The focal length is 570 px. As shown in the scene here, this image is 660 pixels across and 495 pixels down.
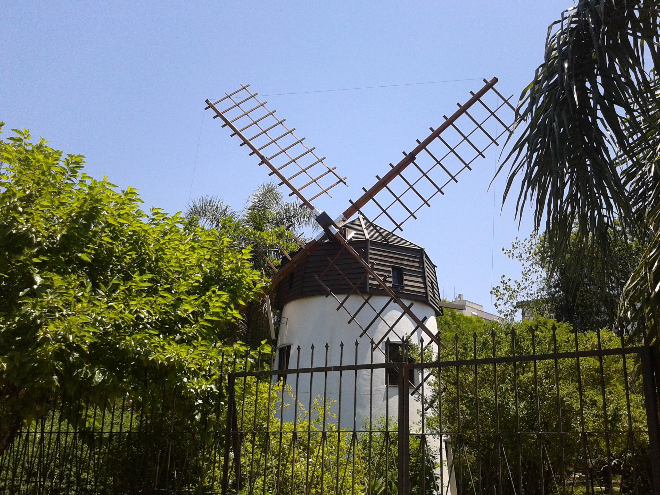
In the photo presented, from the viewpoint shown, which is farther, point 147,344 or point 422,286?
point 422,286

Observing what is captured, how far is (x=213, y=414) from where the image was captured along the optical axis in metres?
5.12

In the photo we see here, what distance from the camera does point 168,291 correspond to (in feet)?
17.6

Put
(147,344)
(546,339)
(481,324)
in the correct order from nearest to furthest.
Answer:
(147,344) → (546,339) → (481,324)

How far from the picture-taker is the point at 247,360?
507 centimetres

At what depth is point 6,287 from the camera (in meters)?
4.80

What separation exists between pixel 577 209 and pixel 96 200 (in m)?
3.89

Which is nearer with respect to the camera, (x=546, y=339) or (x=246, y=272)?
(x=246, y=272)

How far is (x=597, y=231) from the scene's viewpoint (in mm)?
3914

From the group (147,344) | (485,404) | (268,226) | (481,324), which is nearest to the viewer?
(147,344)

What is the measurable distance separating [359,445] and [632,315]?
7796mm

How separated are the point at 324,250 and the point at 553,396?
8095 mm

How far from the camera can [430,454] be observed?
1003cm

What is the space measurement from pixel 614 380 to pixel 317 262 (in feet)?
26.4

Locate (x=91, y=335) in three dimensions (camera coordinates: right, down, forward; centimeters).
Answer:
(-181, 67, 436)

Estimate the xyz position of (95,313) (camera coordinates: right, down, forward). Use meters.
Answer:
(-1.80, 0.51, 4.41)

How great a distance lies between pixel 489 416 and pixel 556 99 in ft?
22.2

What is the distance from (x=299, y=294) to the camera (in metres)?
16.0

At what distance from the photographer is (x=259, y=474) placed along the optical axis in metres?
6.65

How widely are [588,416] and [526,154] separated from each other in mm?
6532

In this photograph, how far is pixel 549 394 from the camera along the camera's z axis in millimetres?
8953

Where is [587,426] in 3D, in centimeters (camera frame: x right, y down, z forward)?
(416, 289, 925)
